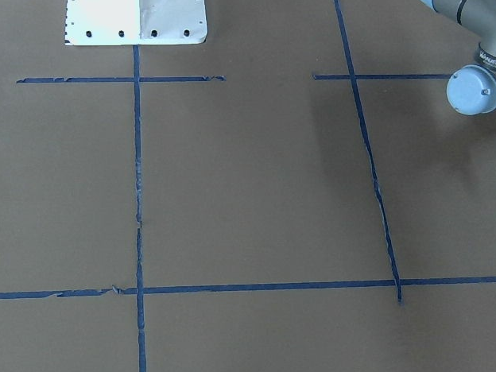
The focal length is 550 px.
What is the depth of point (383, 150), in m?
0.96
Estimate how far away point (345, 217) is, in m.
0.90
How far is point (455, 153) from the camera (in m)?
0.96
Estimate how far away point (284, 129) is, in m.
0.97
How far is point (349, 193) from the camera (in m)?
0.92
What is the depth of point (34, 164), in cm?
91.8
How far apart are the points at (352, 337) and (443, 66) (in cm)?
57.7
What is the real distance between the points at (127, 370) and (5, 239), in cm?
28.1
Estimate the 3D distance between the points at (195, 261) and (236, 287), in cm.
7.4
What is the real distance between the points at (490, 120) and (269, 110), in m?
0.41
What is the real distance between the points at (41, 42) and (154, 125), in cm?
27.6
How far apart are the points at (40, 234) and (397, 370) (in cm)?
57.9
